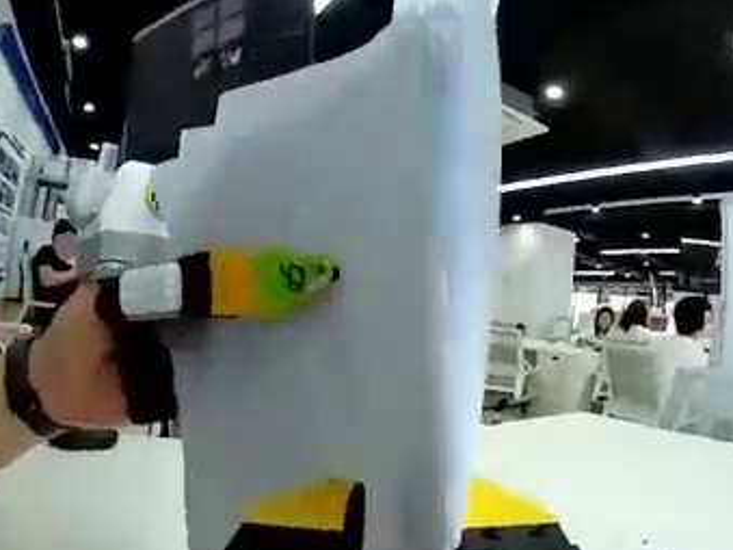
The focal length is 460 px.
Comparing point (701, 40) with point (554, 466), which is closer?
point (554, 466)

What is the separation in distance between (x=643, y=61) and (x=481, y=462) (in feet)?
10.577

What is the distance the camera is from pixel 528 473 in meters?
0.594

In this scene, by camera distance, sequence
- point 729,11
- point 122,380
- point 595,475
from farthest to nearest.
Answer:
1. point 729,11
2. point 595,475
3. point 122,380

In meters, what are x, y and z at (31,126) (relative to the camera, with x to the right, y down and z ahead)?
(-3.265, -1.415, 3.349)

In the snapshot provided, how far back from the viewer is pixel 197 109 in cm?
85.1

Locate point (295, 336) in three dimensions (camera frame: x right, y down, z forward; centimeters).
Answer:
(-3.0, 2.5, 18.6)

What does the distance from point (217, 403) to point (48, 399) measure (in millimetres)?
120

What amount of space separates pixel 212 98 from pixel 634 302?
3652 mm

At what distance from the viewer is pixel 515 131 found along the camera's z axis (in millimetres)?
3390

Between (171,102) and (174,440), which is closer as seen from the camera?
(174,440)

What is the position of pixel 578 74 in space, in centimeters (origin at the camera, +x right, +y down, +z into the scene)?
(160.1, -154.8, 298.1)

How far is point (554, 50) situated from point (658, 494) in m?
3.168

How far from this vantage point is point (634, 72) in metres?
2.741

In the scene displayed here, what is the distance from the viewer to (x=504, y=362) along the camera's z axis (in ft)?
11.298

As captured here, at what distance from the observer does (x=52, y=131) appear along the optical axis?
13.689 feet

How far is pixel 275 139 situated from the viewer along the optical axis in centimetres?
19.3

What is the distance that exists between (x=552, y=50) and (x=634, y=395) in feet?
7.860

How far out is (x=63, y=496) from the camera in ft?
1.119

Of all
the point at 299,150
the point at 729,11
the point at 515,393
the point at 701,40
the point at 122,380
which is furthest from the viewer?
the point at 515,393

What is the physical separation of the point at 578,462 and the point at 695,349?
1.638 meters

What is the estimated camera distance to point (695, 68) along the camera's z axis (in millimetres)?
2416

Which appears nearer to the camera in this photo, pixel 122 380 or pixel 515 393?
pixel 122 380
